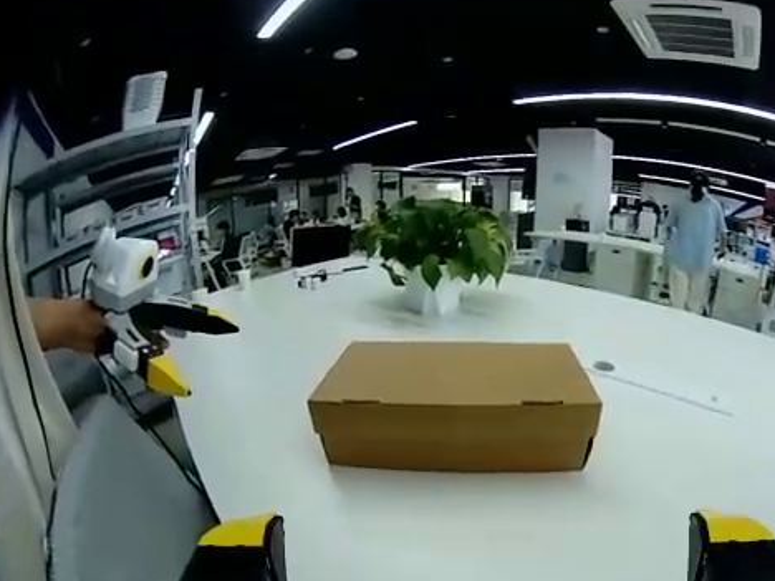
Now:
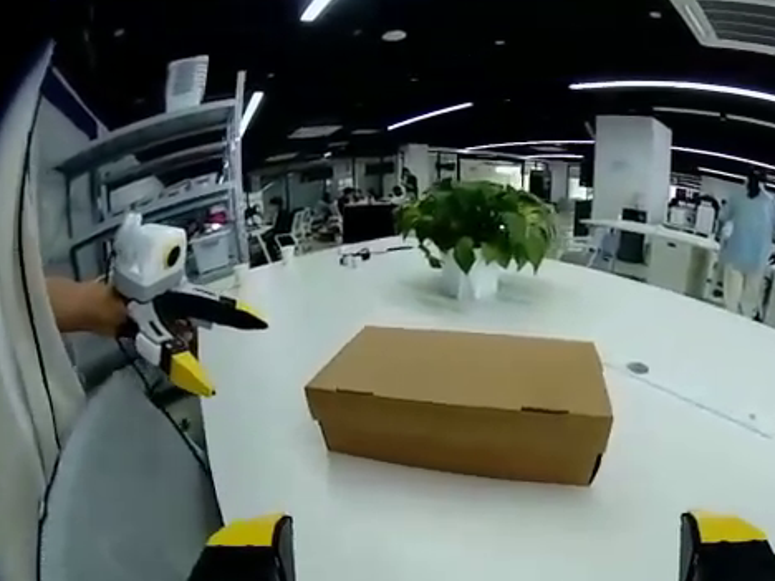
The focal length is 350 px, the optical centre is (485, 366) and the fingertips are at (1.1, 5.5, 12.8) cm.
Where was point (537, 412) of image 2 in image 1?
[535, 405]
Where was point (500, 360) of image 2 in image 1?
[490, 364]
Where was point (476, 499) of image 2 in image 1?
[472, 494]
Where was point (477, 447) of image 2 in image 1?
[478, 444]
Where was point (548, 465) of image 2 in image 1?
[543, 455]
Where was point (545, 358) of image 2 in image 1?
[530, 359]
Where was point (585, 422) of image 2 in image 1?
[577, 411]
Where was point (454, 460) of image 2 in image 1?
[452, 460]
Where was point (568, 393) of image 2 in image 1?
[554, 388]
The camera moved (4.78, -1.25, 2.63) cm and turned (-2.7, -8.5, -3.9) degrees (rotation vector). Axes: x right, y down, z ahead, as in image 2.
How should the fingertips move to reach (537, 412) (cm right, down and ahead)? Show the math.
Match in image 1: (535, 405)
Lens distortion: small
With the camera's turn undone = (535, 405) rotated by (2.7, 8.5, 3.9) degrees = (587, 395)
Disparity in x = 587 - 537 = 50 px
Pixels from centre = 587 - 485 = 102 px
Depth = (focal length * move right - pixels from centre * move ahead) / disparity = (350 * 4.78 - 102 * 2.63) / 50 = (1673 - 268.26) / 50 = 1404.74 / 50 = 28.1 cm
Right of the camera = (x - centre x) * depth / focal length = (537 - 485) * 28.1 / 350 = 4.2 cm
Down from the camera = (y - centre y) * depth / focal length = (412 - 366) * 28.1 / 350 = 3.7 cm
Offset = (right, down, depth) - fingertips = (4.2, 3.7, 28.1) - (1.1, 5.5, 12.8) = (3.1, -1.8, 15.3) cm
Would the fingertips close on that exact spot? no
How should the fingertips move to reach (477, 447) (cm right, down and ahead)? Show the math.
Match in image 1: (478, 444)
Lens distortion: small
With the camera's turn undone = (478, 444) rotated by (2.7, 8.5, 3.9) degrees = (525, 428)
Disparity in x = 525 - 477 = 48 px
Pixels from centre = 525 - 485 = 40 px
Depth = (focal length * move right - pixels from centre * move ahead) / disparity = (350 * 4.78 - 40 * 2.63) / 48 = (1673 - 105.2) / 48 = 1567.8 / 48 = 32.7 cm
Right of the camera ≈ -0.7 cm
Down from the camera ≈ 7.7 cm
Offset = (right, down, depth) - fingertips = (-0.7, 7.7, 32.7) - (1.1, 5.5, 12.8) = (-1.8, 2.2, 19.9) cm
Would the fingertips close on that exact spot? no
